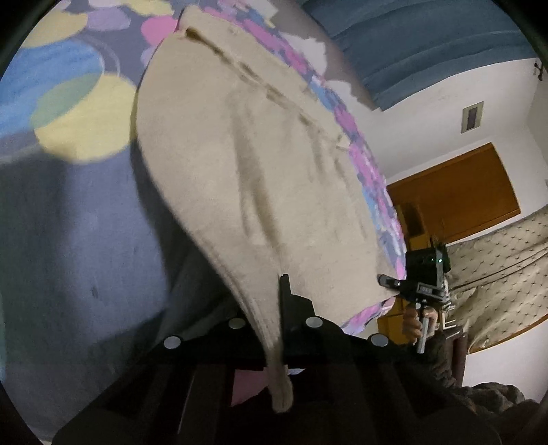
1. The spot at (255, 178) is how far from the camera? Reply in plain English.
Along the camera's viewing axis, the spot at (255, 178) is 0.168 metres out.
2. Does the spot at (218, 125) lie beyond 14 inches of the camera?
nope
